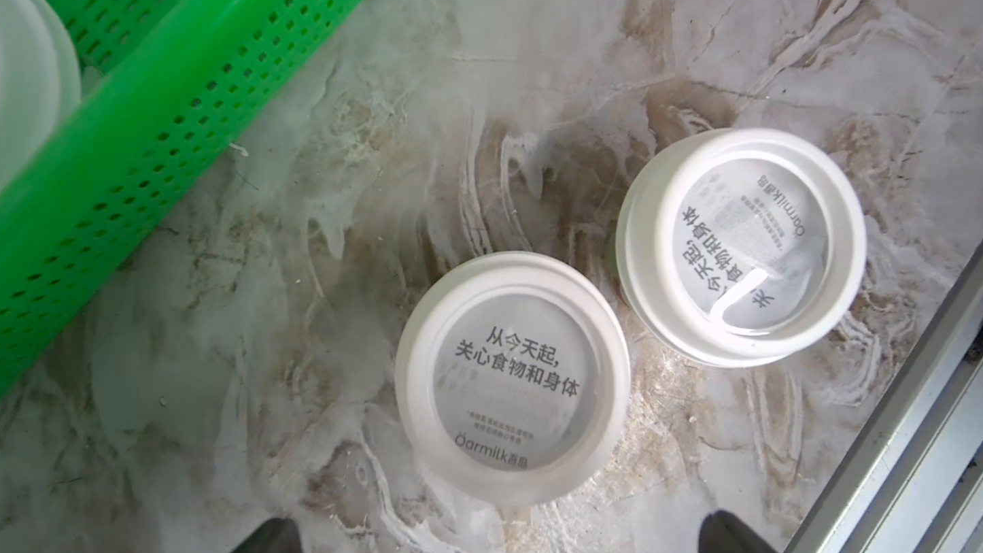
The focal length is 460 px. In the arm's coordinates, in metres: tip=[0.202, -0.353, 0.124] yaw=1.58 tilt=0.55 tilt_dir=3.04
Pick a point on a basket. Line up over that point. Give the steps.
Basket: pixel (232, 11)
Where the gripper would land: (491, 475)
Error right in the image: about -0.061 m
Error up in the image: about 0.109 m
Image right, in the arm's axes = (cos(yaw), sin(yaw)) = (cos(1.58), sin(1.58)) = (-0.009, 1.000)
Image up, in the arm's axes = (-sin(yaw), cos(yaw)) = (-1.000, -0.009)
Move = error right * image right + error up * image up = -0.061 * (-0.009, 1.000) + 0.109 * (-1.000, -0.009) = (-0.108, -0.062) m
Target = tip + move = (0.202, -0.353) + (-0.108, -0.062) = (0.094, -0.415) m
Distance to move = sqrt((-0.108)^2 + (-0.062)^2) = 0.125 m
Lined up before the move (within 0.02 m)? 0.125 >= 0.02, so no
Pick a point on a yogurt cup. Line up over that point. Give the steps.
Yogurt cup: pixel (513, 354)
Where the gripper would land: (491, 475)
Error right in the image: about 0.007 m
Error up in the image: about 0.031 m
Image right, in the arm's axes = (cos(yaw), sin(yaw)) = (cos(1.58), sin(1.58)) = (-0.009, 1.000)
Image up, in the arm's axes = (-sin(yaw), cos(yaw)) = (-1.000, -0.009)
Move = error right * image right + error up * image up = 0.007 * (-0.009, 1.000) + 0.031 * (-1.000, -0.009) = (-0.031, 0.007) m
Target = tip + move = (0.202, -0.353) + (-0.031, 0.007) = (0.171, -0.346) m
Distance to move = sqrt((-0.031)^2 + 0.007^2) = 0.032 m
Lined up before the move (within 0.02 m)? 0.032 >= 0.02, so no
